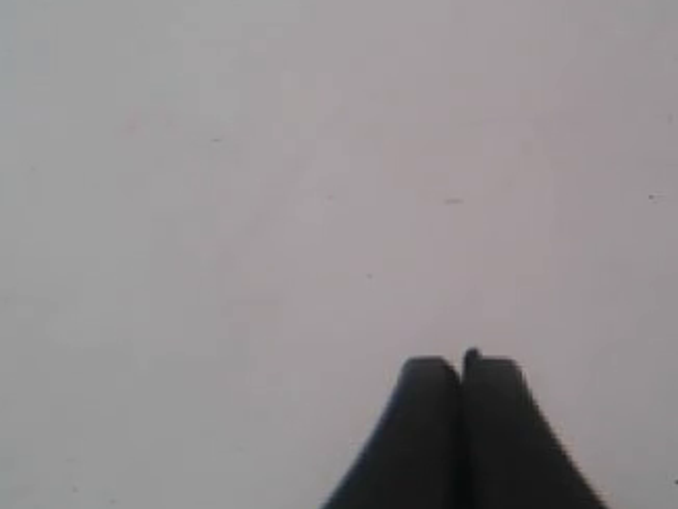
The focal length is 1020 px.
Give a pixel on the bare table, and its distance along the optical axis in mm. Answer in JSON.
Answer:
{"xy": [202, 19], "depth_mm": 369}

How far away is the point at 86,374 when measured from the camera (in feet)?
0.894

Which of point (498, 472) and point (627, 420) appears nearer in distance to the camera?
point (498, 472)

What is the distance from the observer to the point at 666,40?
35.6cm

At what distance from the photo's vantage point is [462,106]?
335 millimetres

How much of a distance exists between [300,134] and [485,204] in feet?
0.214

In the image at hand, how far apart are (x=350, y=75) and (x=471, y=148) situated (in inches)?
2.09

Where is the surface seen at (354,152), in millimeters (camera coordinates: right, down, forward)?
(5, -32, 322)

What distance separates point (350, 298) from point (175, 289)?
0.048m

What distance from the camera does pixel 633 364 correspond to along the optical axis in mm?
268

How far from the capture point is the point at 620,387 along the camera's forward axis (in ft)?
0.864

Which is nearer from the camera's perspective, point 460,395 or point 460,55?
point 460,395

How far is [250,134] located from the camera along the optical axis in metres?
0.329

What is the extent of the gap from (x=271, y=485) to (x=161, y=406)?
36 millimetres

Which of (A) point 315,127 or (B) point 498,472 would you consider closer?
(B) point 498,472

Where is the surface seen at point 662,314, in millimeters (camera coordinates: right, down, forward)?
(89, 17, 278)

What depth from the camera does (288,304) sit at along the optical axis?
11.19 inches

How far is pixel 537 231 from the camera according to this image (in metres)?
0.299
